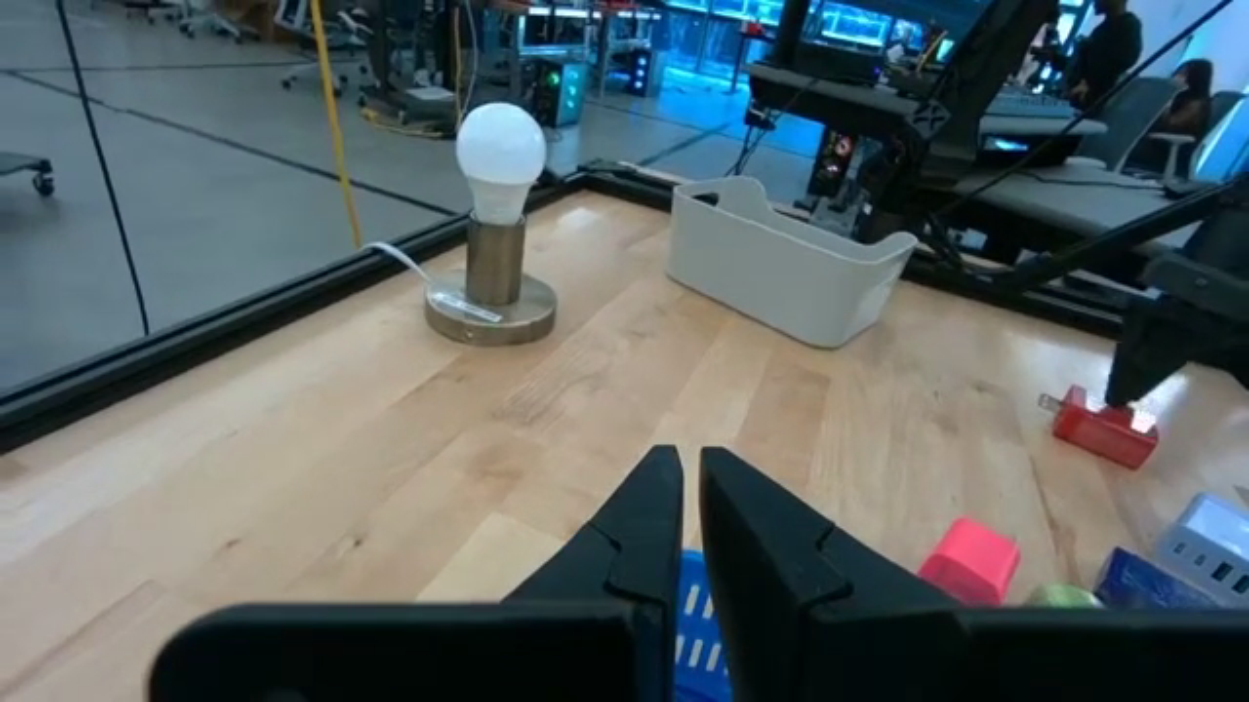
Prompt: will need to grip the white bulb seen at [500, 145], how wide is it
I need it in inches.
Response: 2.1 inches

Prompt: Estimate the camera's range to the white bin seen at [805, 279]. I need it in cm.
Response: 50.4 centimetres

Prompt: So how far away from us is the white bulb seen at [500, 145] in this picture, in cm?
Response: 40.1 centimetres

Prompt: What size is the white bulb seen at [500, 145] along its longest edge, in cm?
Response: 7.6 centimetres

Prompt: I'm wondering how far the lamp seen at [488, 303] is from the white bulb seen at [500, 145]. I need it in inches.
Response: 4.5 inches

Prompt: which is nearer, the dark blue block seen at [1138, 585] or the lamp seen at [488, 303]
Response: The dark blue block

